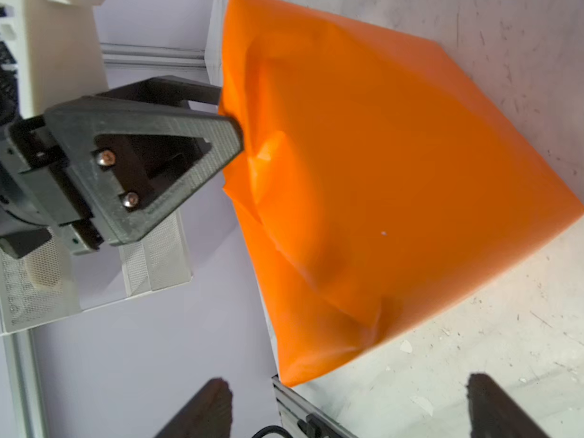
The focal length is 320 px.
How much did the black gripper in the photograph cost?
The price of the gripper cannot be determined from the photograph.
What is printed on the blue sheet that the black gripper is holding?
The sheet is orange, not blue.
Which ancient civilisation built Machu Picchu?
The Inca civilisation
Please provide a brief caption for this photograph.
Robotic gripper grasping a glossy item
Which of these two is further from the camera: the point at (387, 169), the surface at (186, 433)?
the point at (387, 169)
